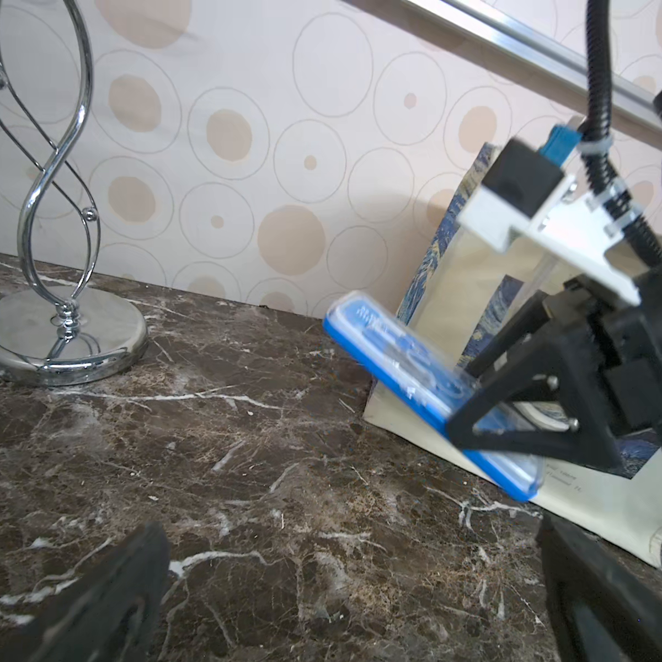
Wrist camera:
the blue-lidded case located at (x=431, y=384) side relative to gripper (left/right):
right
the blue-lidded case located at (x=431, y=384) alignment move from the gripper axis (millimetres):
right: 48, then down: 42
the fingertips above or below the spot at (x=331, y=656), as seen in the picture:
above
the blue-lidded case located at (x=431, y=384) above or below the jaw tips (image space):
above
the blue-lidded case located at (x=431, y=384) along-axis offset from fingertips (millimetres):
126
